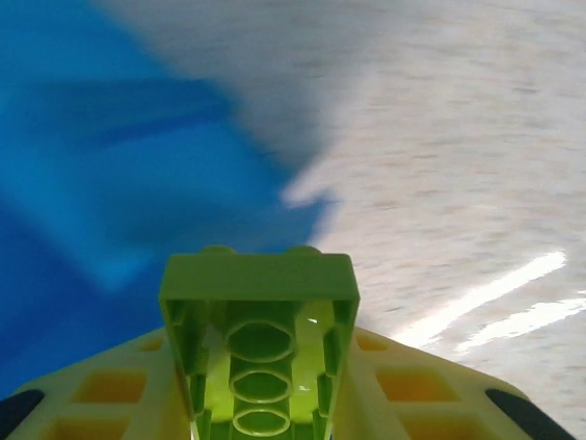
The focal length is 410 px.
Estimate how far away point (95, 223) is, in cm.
22.4
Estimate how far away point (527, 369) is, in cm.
17.1
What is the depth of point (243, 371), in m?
0.076
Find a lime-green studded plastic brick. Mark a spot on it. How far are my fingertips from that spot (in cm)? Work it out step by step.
Where the fingertips would meet: pixel (261, 347), depth ≈ 9.3 cm
Lime-green studded plastic brick: pixel (259, 325), depth ≈ 7.3 cm
Forward = object depth − fingertip depth = 7.3 − 9.3 = -2.0 cm
Right of the fingertips ≈ -0.1 cm
Down from the fingertips ≈ -1.2 cm
Distance = √(forward² + right² + down²) = √((-2.0)² + (-0.1)² + (-1.2)²) = 2.3 cm
